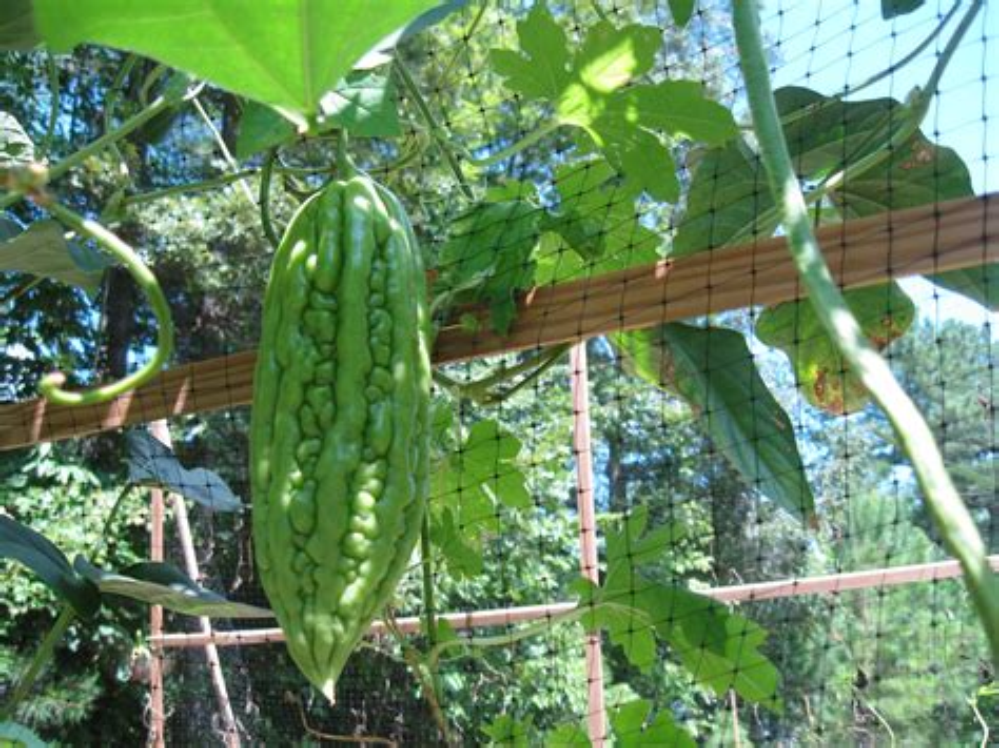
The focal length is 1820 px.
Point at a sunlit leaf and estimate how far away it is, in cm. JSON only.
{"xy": [165, 591], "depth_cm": 90.7}
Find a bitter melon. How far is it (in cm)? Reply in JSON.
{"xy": [340, 422], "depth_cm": 68.5}
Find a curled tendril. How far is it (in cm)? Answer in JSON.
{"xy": [154, 300], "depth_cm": 65.0}
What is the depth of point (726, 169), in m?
0.933
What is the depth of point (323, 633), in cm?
67.4
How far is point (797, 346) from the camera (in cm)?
95.4
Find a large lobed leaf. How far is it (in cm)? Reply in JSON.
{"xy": [675, 620], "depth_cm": 87.9}
